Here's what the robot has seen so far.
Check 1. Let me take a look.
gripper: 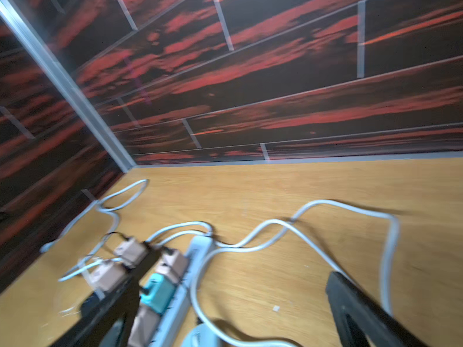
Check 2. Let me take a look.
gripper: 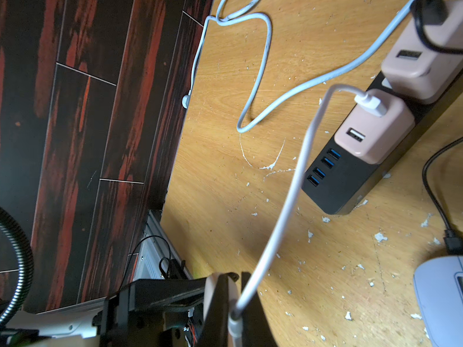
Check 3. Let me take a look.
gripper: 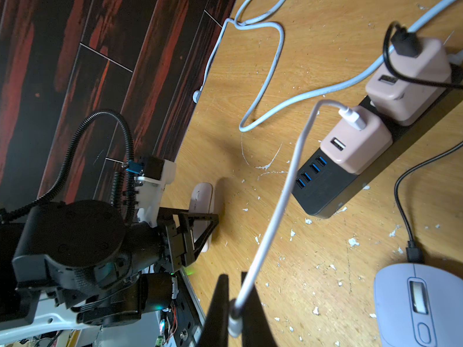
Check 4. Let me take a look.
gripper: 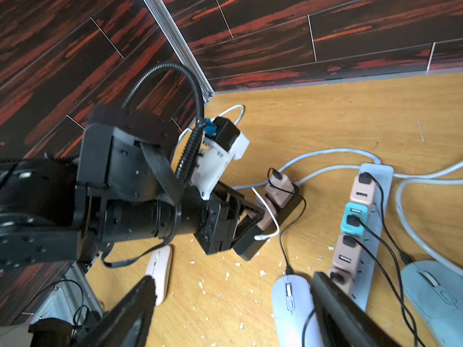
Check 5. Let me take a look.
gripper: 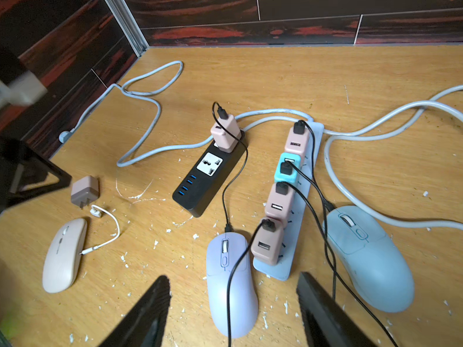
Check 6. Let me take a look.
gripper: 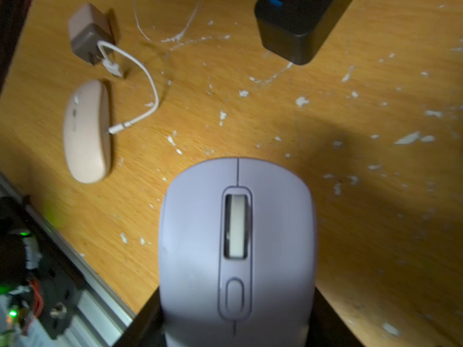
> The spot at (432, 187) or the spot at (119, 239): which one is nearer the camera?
The spot at (432, 187).
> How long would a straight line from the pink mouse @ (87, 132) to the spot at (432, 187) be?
Approx. 29.4 cm.
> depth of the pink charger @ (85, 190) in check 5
Approx. 36.9 cm.
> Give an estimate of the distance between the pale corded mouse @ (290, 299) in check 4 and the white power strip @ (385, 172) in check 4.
Approx. 23.1 cm.
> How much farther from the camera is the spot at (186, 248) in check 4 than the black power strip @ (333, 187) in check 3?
24.1 cm.
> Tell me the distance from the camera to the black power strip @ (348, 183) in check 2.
Approx. 17.7 cm.
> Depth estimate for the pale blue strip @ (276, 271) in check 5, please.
Approx. 23.3 cm.
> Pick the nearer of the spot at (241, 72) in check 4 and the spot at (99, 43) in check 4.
The spot at (99, 43) in check 4.
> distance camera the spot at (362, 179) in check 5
Approx. 28.9 cm.
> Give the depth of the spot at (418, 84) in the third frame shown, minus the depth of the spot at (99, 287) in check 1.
-21.6 cm.
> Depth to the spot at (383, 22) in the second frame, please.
Approx. 19.8 cm.
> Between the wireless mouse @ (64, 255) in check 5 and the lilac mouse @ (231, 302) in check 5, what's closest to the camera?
The lilac mouse.
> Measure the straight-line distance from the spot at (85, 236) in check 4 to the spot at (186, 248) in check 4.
Approx. 29.5 cm.
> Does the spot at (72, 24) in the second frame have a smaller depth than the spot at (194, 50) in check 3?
Yes.
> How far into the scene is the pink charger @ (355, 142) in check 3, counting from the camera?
Approx. 14.9 cm.
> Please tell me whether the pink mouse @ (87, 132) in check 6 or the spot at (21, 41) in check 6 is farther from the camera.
The spot at (21, 41) in check 6.
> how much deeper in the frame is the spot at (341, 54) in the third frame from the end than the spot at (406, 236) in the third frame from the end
Approx. 20.3 cm.
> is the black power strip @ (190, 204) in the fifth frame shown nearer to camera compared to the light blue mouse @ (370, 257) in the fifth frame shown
No.
